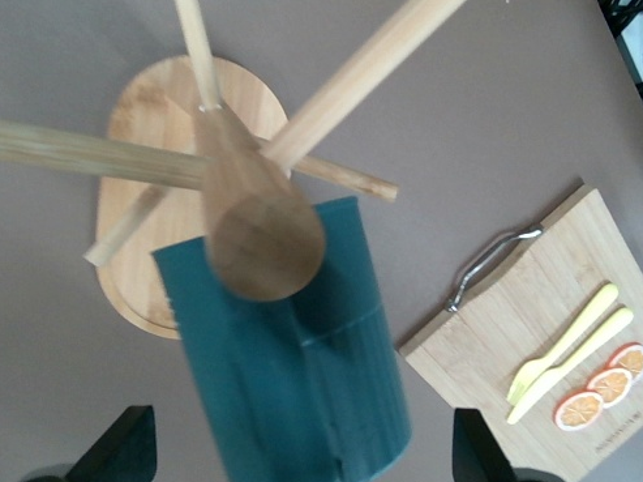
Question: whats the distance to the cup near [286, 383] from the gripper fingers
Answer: Around 33 millimetres.

